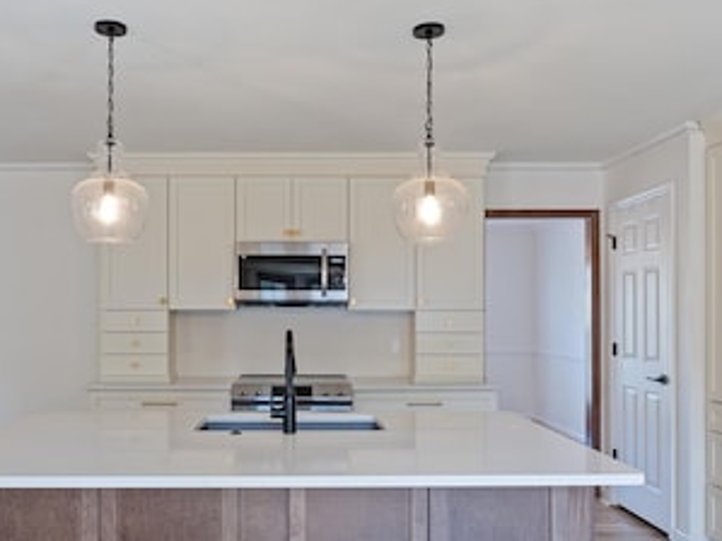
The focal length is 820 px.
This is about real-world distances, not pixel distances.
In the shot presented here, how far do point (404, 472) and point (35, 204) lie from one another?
4.02 metres

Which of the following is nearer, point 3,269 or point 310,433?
point 310,433

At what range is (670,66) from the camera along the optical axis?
352 centimetres

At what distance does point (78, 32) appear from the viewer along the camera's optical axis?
2.93 metres

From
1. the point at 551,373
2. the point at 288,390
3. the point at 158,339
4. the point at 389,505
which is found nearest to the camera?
the point at 389,505

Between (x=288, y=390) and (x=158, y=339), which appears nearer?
(x=288, y=390)

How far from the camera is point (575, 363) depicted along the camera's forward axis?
7.57 meters

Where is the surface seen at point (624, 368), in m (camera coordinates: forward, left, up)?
(5.31, -1.65, -0.63)

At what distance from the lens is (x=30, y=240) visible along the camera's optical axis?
5417 millimetres

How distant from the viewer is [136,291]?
5.08m

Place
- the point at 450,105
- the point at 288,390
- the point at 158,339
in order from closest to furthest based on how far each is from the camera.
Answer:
1. the point at 288,390
2. the point at 450,105
3. the point at 158,339

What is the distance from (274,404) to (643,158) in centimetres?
266

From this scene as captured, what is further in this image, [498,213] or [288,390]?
[498,213]

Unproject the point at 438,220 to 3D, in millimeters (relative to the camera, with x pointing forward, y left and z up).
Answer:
(3047, -276, 177)

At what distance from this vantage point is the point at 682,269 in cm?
458

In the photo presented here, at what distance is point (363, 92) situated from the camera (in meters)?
3.79

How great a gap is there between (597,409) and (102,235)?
3.85 meters

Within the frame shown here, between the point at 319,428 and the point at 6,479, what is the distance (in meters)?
1.48

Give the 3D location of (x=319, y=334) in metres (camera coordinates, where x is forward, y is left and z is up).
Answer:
(5.58, 0.29, -0.44)

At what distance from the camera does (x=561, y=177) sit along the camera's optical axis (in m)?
5.72

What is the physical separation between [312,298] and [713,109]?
2.39m

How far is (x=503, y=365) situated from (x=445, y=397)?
140 inches

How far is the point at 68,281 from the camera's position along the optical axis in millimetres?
5428
